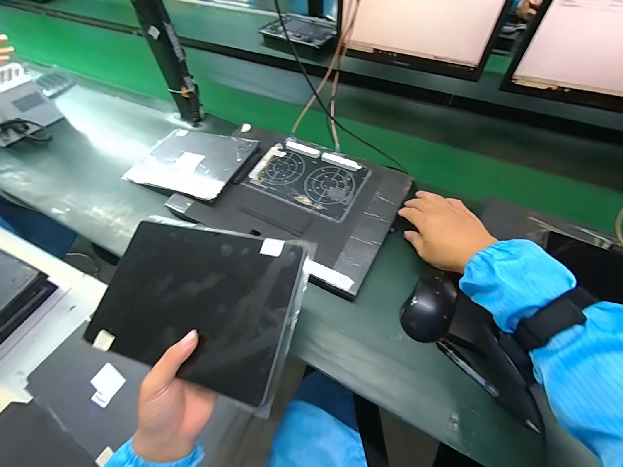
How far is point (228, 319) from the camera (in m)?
0.33
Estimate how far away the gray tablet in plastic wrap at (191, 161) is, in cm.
60.1
